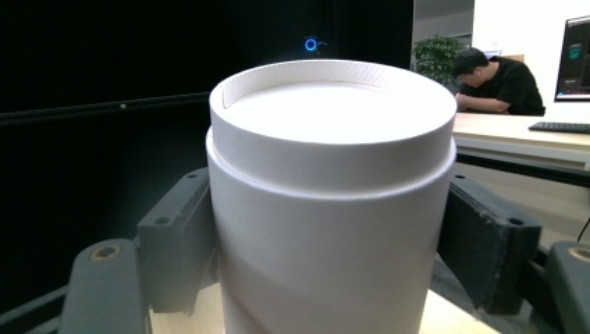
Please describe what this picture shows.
A gripper holds a white cylindrical object in the foreground, while a dark-haired person in a black top leans over a desk in the background near a green plant and a monitor.
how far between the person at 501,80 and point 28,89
approx 2.56 m
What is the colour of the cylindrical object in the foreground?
The cylindrical object is white.
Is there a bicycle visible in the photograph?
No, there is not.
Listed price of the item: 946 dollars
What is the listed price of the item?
The listed price of the item is 946 dollars.
